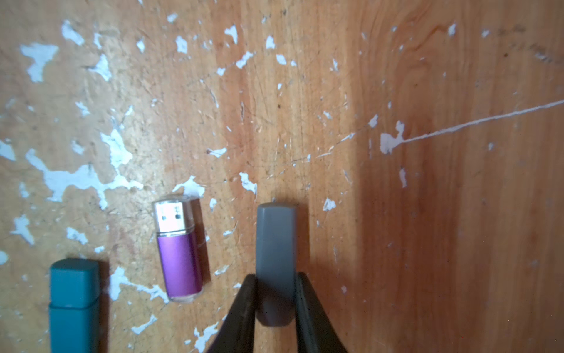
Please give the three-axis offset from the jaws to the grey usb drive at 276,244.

left 1 mm, up 19 mm, forward 6 mm

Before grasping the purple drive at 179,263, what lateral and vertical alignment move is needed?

left 50 mm, up 6 mm

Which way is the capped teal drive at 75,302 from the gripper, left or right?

left

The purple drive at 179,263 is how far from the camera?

100 mm

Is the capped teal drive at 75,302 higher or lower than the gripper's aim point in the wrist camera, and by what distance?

down 8 mm

